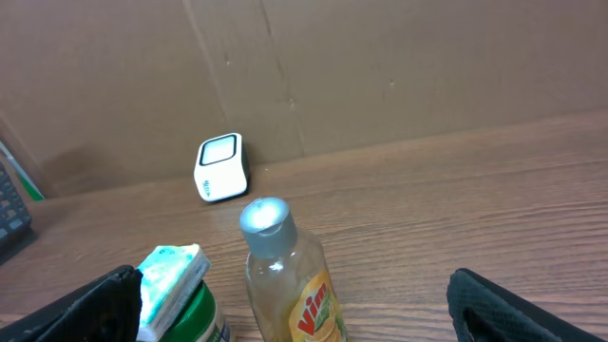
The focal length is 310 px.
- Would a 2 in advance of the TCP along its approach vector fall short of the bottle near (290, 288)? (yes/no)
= Yes.
